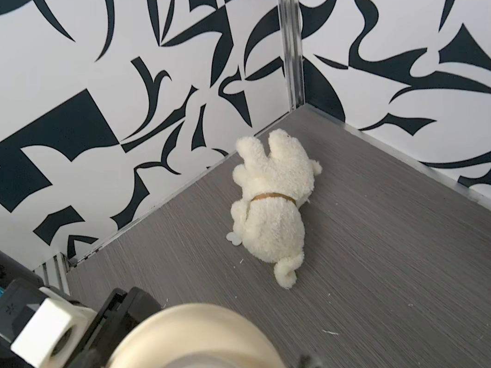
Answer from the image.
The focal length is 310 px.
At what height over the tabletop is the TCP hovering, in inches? The drop is 16.5 in.
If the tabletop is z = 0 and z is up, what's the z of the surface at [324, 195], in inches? It's 0.0 in up.
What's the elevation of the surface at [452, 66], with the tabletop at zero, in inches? It's 7.0 in up.
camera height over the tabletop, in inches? It's 20.4 in up.
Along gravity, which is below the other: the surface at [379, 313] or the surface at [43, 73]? The surface at [379, 313] is lower.
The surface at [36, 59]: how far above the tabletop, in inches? Its height is 14.6 in.
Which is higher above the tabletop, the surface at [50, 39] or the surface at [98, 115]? It's the surface at [50, 39].
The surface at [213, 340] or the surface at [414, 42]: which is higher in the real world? It's the surface at [213, 340].
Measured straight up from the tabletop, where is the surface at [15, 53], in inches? It's 15.5 in up.
